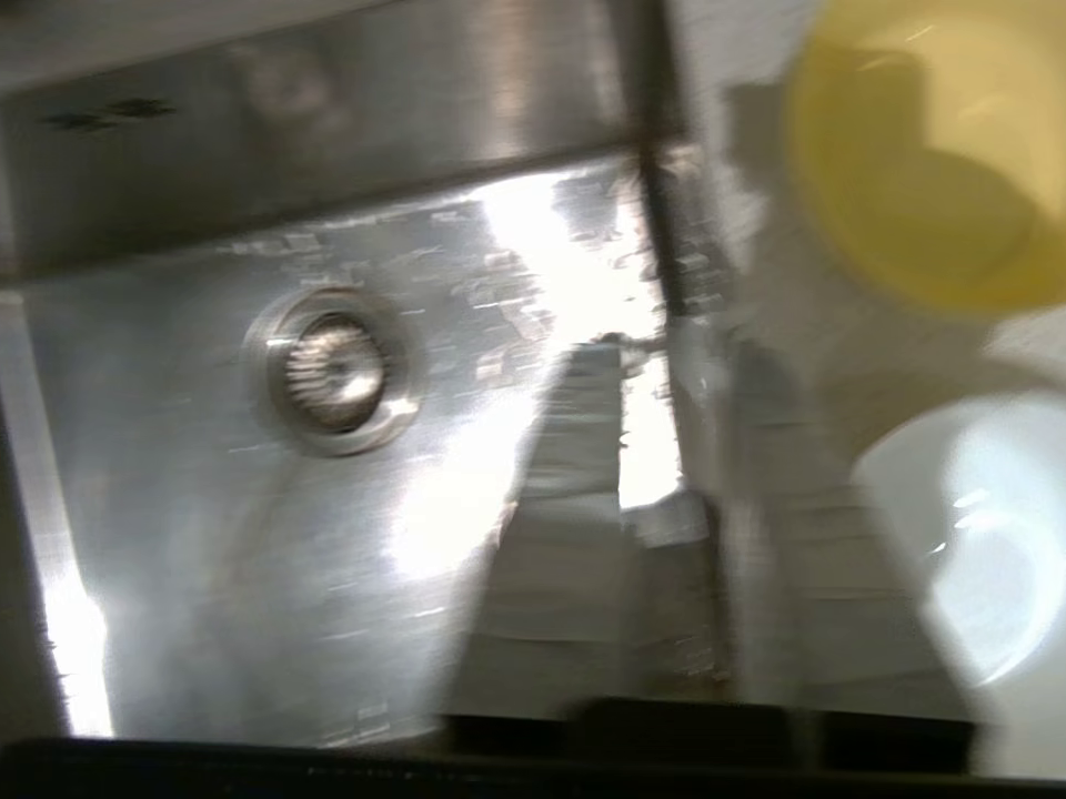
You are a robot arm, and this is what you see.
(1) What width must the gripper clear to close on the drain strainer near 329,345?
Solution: 10.9 cm
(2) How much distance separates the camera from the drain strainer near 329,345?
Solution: 50.2 cm
